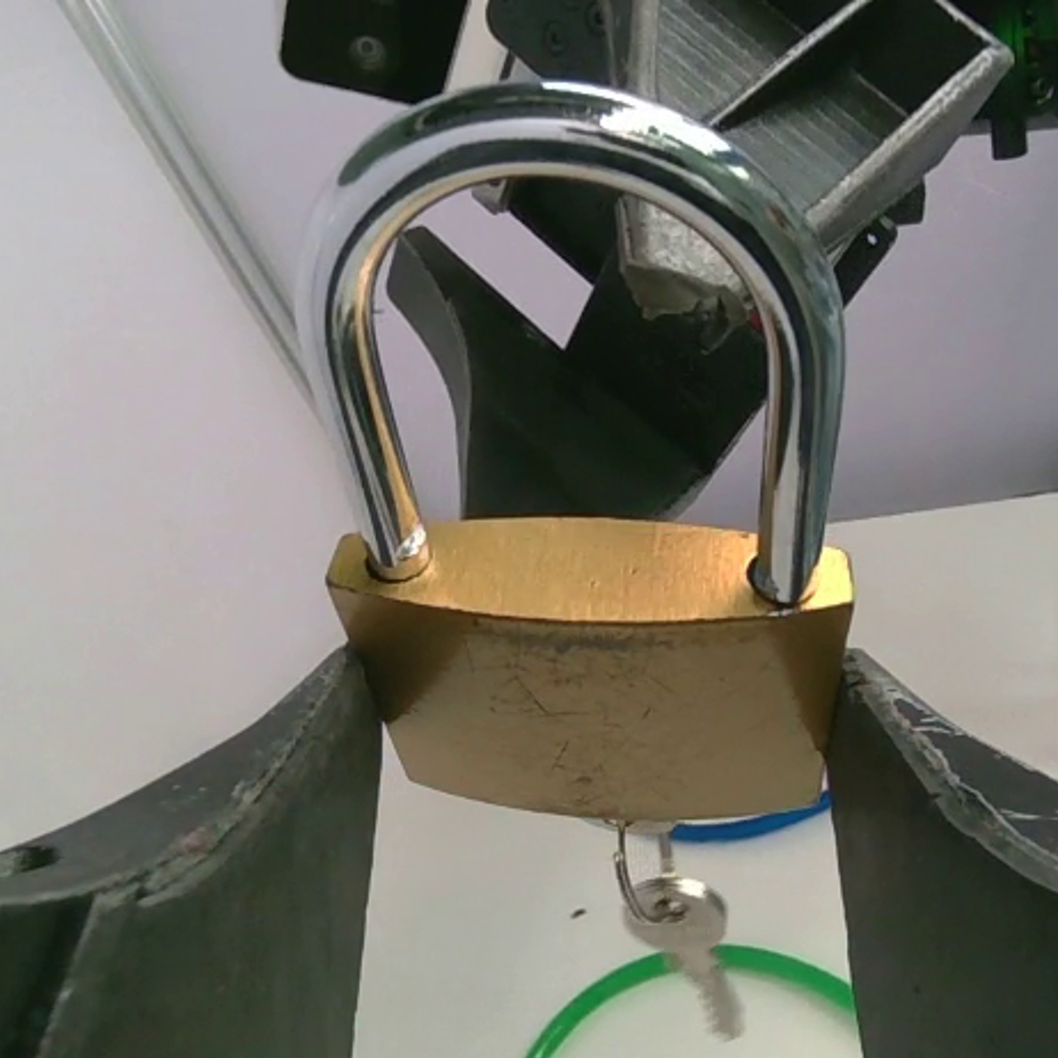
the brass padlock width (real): 5.5 cm.
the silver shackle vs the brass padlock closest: The silver shackle.
